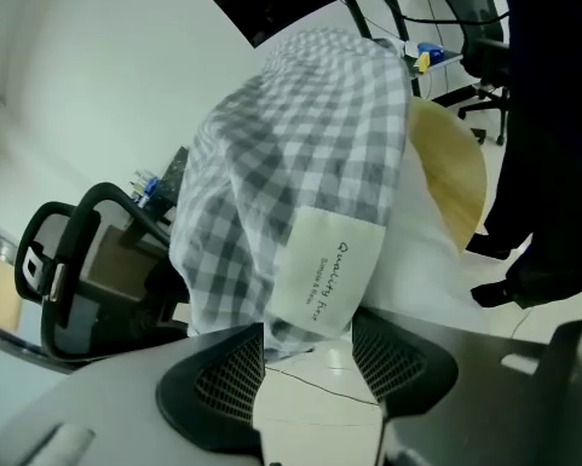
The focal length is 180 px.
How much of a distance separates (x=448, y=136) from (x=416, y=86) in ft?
3.186

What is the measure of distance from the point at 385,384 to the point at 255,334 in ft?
0.239

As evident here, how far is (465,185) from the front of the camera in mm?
196

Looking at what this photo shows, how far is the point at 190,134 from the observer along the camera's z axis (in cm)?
115.7

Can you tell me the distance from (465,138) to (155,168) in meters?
1.899

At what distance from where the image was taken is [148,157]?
1.248 m

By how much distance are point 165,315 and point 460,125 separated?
2.933 ft

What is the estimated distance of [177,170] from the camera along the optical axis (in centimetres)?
111.6

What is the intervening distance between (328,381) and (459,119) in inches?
44.91

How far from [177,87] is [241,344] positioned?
143.3 cm

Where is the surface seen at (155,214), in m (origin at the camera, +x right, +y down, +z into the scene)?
(-0.926, -0.115, 1.104)

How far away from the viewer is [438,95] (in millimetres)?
945

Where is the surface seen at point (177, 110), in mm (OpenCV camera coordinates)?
(-787, -813, 994)

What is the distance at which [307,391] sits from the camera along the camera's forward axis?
0.809 meters

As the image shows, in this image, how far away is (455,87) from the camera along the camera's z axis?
866mm

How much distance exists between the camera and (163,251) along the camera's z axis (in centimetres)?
175.2

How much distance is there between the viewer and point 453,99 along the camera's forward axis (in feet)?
3.044

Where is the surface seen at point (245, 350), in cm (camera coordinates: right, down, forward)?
(-2.5, 6.3, 8.8)
